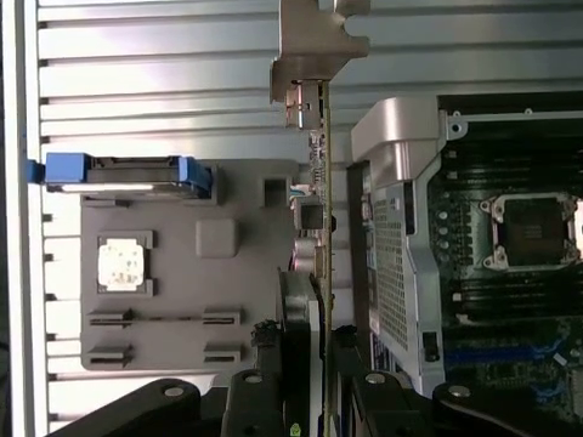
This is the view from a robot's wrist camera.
> I wonder if the spot at pixel <411, 290> is further away from the camera than the silver end bracket located at <316, 44>. Reply YES or NO.
YES
> How far is the gpu located at <318, 271> from me, looking through this camera?
Roughly 163mm
> I want to know how far the spot at pixel <542, 32> is from the camera.
Roughly 497mm
> Is the spot at pixel <27, 296> or the spot at pixel <391, 381> the nearer one?
The spot at pixel <391, 381>
> From where this photo was taken, how far away is the spot at pixel <415, 78>?
Roughly 491mm
> For this image, determine the depth of the spot at pixel <493, 403>.
Roughly 100mm
